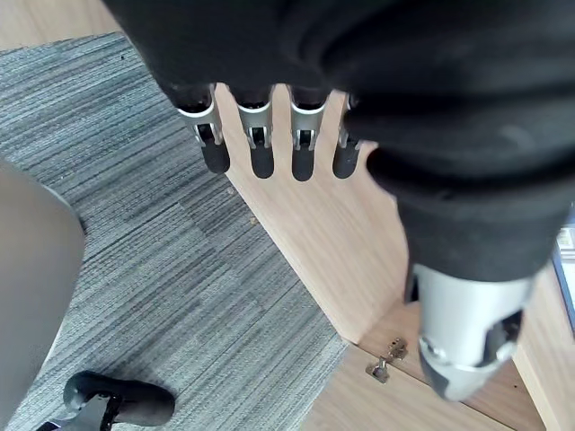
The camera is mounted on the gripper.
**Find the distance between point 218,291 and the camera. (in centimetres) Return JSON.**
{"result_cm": 58.9}

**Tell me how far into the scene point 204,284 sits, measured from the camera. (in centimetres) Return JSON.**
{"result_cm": 57.8}

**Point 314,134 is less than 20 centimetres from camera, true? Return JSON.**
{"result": true}

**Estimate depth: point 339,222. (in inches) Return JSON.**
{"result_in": 25.8}

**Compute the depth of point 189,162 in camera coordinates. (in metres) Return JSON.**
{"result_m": 0.578}

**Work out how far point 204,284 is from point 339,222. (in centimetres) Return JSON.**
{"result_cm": 33.5}

